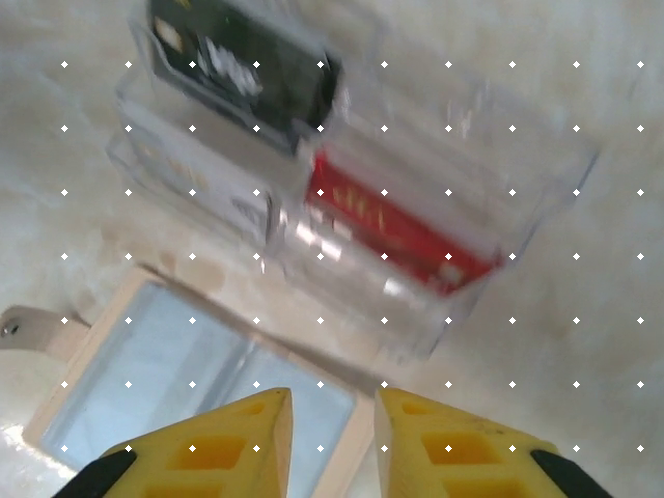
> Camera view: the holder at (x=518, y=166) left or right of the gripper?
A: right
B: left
A
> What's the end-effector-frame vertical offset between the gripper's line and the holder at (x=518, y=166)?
0.009m up
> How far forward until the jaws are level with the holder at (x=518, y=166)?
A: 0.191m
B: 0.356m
A
